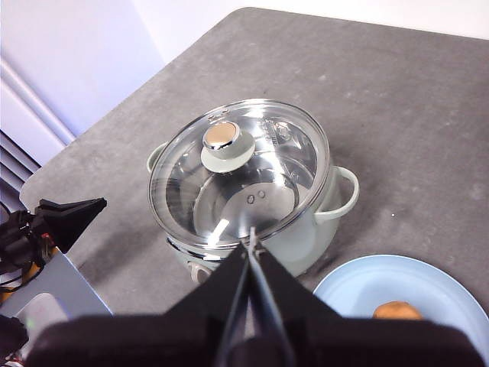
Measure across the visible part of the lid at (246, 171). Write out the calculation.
Actual span ~ 24.0 cm
Edges: (150, 200), (328, 147)
Span in the image = sqrt((328 - 150)**2 + (200 - 147)**2) = 186 px
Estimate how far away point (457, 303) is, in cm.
39.1
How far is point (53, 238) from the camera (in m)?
0.476
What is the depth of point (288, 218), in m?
0.378
